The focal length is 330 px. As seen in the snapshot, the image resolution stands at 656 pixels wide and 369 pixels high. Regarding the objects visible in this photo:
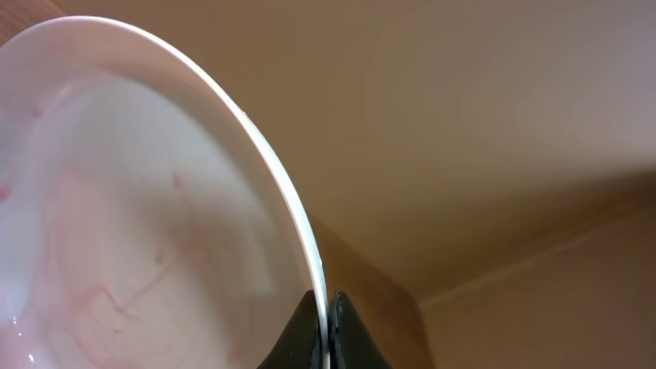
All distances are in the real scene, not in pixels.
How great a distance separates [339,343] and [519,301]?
2.936 feet

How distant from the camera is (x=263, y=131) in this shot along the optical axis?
579 millimetres

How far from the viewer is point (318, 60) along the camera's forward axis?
1.649 feet

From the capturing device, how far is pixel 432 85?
1.764ft

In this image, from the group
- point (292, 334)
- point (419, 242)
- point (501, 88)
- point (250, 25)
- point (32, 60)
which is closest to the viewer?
point (292, 334)

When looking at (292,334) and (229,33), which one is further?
(229,33)

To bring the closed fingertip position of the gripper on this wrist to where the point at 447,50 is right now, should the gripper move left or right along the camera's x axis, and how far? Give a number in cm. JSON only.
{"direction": "right", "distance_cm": 18.6}

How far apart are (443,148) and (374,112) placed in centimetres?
15.9

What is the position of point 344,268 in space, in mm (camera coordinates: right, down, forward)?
(44, 186, 731)

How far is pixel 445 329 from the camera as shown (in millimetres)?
860

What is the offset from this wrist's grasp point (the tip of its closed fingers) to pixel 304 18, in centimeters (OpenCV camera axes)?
(-2.8, -26.4, 36.7)

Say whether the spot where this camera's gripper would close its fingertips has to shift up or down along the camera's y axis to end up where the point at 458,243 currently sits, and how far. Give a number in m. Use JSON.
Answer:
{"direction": "down", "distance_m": 0.114}

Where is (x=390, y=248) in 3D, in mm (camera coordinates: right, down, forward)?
(160, 161, 820)

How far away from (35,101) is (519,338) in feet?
3.006

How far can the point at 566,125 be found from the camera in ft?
1.970

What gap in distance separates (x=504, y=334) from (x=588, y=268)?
0.239 meters

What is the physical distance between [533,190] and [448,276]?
1.088 feet

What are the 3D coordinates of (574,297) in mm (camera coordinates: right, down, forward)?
(551, 253, 727)

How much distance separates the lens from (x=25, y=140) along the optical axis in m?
0.142

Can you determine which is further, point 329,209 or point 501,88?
point 329,209

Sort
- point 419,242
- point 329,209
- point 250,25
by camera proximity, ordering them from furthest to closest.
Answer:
1. point 419,242
2. point 329,209
3. point 250,25

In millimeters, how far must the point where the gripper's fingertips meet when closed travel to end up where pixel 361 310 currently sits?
645

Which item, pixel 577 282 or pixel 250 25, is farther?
pixel 577 282

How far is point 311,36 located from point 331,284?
0.443 m

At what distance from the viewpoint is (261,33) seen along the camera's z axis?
0.471 m

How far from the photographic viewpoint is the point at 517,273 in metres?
0.821

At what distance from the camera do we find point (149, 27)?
455 millimetres
